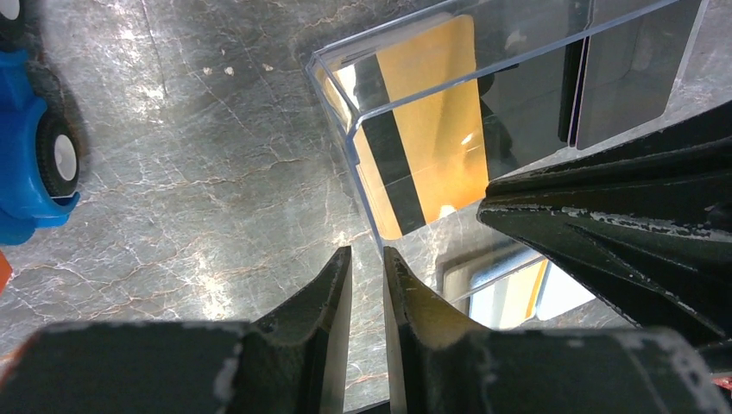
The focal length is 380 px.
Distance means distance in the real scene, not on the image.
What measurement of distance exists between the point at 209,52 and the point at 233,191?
58 millimetres

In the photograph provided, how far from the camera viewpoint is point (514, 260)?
9.52 inches

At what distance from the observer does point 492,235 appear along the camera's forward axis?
0.24m

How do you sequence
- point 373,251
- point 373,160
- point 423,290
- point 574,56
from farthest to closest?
point 373,251 → point 574,56 → point 373,160 → point 423,290

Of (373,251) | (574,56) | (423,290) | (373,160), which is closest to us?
(423,290)

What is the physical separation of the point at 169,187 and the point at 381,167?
8.6 centimetres

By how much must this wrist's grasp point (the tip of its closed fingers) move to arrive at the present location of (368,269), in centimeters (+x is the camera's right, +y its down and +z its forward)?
(0.0, 1.7, 7.1)

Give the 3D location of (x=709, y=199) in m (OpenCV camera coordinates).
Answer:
(0.079, -0.002, 0.086)

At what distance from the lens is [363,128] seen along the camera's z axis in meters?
0.14

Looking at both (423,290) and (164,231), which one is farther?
(164,231)

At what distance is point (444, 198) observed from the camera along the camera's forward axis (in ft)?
0.57

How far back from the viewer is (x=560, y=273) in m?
0.27

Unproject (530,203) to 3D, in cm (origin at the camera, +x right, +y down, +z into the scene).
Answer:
(5.4, -0.2, 12.7)

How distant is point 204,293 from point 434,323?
5.95 inches

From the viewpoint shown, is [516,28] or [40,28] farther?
[516,28]

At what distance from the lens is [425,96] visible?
138mm

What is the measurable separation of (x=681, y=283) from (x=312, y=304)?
0.346ft

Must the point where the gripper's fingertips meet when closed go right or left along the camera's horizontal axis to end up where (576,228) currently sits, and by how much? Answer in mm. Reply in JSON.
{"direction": "right", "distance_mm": 68}

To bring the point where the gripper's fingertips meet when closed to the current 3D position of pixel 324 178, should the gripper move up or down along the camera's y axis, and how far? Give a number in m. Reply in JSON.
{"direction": "up", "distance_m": 0.032}

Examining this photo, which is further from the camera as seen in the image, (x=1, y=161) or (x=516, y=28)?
(x=516, y=28)

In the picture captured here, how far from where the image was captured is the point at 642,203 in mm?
99

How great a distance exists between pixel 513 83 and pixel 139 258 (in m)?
0.19

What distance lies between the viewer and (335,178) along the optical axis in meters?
0.17

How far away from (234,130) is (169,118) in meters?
0.02

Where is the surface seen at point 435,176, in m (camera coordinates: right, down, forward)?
(0.028, -0.014, 0.164)

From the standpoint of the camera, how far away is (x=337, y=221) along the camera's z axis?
19.0 centimetres

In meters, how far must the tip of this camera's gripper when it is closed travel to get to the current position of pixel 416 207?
0.04
